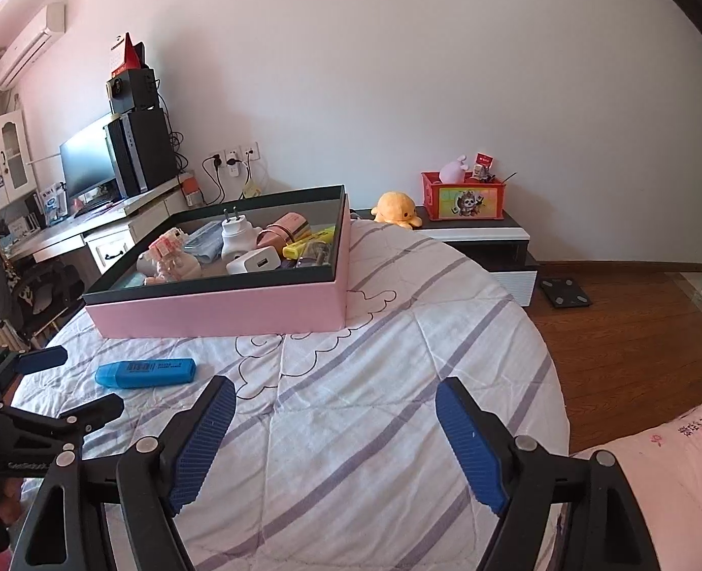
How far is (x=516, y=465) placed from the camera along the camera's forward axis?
0.063m

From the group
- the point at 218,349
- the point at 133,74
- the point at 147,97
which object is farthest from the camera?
the point at 147,97

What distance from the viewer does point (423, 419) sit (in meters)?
0.168

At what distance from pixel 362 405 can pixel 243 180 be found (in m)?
1.412

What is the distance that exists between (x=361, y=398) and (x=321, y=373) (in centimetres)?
3.7

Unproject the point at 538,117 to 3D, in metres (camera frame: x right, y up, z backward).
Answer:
(0.901, 0.807, -1.134)

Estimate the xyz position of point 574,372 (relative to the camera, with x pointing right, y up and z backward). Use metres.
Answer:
(0.879, -0.321, -0.957)

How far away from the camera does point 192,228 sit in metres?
0.445

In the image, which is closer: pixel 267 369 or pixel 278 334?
pixel 267 369

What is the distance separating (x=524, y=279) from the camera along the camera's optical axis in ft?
3.734

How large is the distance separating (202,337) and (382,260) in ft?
0.653

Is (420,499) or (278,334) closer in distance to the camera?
(420,499)

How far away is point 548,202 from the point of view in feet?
4.427

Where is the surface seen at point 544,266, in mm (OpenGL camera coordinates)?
(1088, 118, -1512)

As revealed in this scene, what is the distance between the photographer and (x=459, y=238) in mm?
1087

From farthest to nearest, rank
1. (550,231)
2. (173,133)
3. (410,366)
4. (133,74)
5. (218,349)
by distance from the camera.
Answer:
(550,231)
(173,133)
(133,74)
(218,349)
(410,366)

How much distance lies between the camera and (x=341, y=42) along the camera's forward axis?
1.043 m

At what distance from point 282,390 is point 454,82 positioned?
1417 millimetres

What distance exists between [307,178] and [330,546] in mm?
1422

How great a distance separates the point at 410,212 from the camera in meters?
1.157

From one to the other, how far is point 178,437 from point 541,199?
5.608 ft

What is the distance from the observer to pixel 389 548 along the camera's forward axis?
10.5 centimetres
